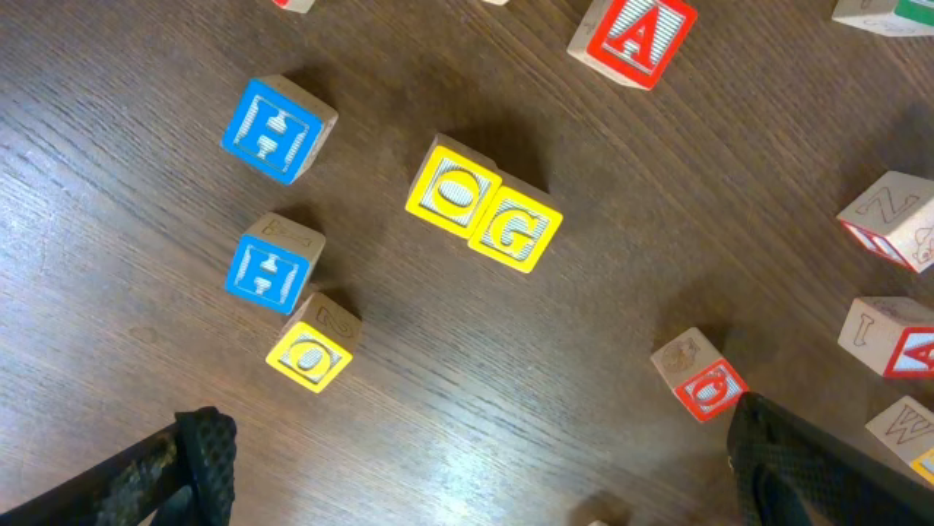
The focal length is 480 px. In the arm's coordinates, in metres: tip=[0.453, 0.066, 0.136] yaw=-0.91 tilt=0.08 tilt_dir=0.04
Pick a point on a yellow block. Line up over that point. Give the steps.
Yellow block: pixel (517, 227)
Going straight down, the gripper lands at: (453, 239)
Offset right in the picture ≈ 0.027 m
Offset up in the picture ≈ 0.006 m
Picture right, in the arm's axes = (cos(yaw), sin(yaw)) = (cos(-0.91), sin(-0.91)) = (0.614, -0.790)
Picture up, in the arm's axes = (-sin(yaw), cos(yaw)) = (0.790, 0.614)
Move = offset right × picture right + offset up × picture up = 0.027 × (0.614, -0.790) + 0.006 × (0.790, 0.614) = (0.021, -0.018) m
Goal = tip + move = (0.453, 0.066) + (0.021, -0.018) = (0.474, 0.048) m
Distance to move = √(0.021² + (-0.018)²) = 0.028 m
Lined up before the move (within 0.02 m)? 0.028 ≥ 0.02, so no
